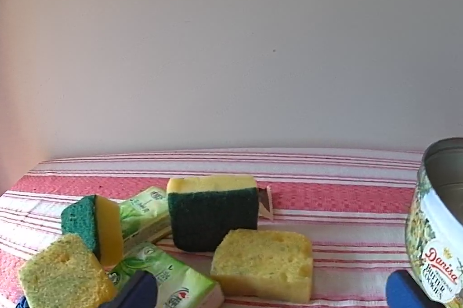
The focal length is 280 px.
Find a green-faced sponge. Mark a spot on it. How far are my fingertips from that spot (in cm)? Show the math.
Where the fingertips would meet: at (270, 265), depth ≈ 13.1 cm
Green-faced sponge: at (211, 213), depth ≈ 20.1 cm
Forward = object depth − fingertip depth = 20.1 − 13.1 = 7.0 cm
Right of the fingertips ≈ -4.4 cm
Down from the fingertips ≈ -2.0 cm
Distance = √(forward² + right² + down²) = √(7.0² + (-4.4)² + (-2.0)²) = 8.5 cm
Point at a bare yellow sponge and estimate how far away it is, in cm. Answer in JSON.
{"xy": [263, 264], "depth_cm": 18.1}
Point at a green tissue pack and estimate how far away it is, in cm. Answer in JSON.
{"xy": [177, 294], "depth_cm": 15.3}
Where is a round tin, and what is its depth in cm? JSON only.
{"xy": [451, 273], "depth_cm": 14.7}
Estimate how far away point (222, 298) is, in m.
0.173
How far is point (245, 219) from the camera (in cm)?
21.1
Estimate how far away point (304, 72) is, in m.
0.340
